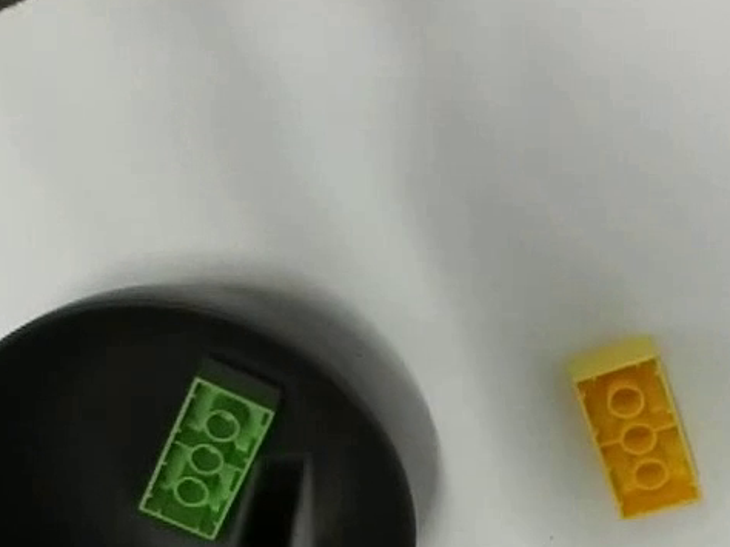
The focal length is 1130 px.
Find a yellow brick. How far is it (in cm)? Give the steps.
Position in the image: (636, 438)
Endpoints: (608, 347), (661, 511)
Apparent size = √((661 - 608)² + (511 - 347)²) = 172 px
True size ≈ 6.7 cm
Distance = focal length · true size / apparent size = 1130 · 6.7 / 172 = 44.0 cm
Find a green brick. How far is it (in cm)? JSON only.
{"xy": [210, 452], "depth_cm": 43.5}
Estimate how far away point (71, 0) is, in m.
0.38
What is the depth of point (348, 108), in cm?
38.6
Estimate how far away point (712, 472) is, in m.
0.43
